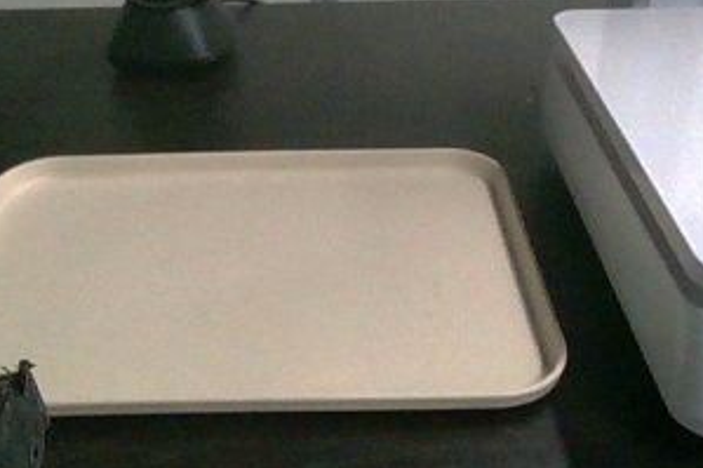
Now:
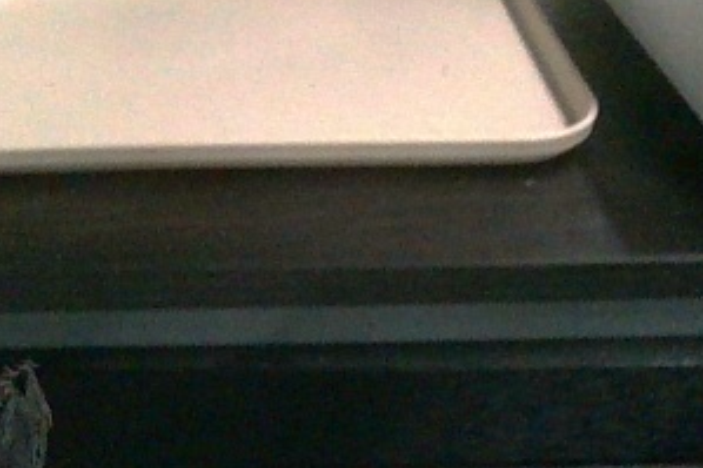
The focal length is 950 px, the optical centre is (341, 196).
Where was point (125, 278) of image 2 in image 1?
out of view
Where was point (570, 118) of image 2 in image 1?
[543, 364]
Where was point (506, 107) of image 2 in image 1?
[489, 343]
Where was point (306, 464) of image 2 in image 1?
out of view
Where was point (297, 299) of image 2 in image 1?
out of view
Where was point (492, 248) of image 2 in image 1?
out of view
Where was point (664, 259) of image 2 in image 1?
out of view
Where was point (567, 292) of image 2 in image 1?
out of view
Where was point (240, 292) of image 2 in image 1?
out of view
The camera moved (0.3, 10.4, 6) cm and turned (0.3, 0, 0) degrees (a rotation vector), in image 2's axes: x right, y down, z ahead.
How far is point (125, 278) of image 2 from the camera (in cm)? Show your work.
Match in image 1: out of view, so can't triangulate
Depth by eye ≈ 29.4 cm
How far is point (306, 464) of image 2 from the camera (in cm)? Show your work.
Match in image 1: out of view, so can't triangulate
Depth by eye ≈ 32.7 cm
